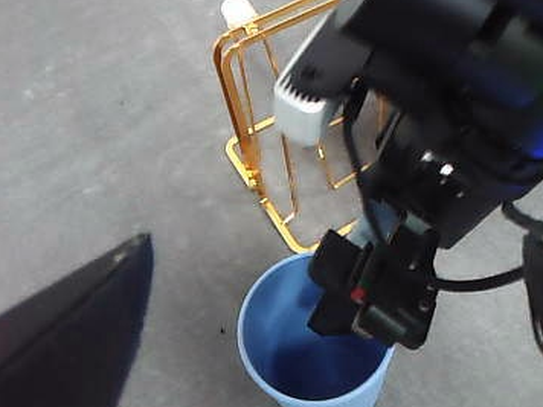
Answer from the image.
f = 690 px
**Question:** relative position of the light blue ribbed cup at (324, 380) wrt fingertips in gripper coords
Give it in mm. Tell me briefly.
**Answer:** Estimate: 9 millimetres to the left, 242 millimetres down and 240 millimetres forward.

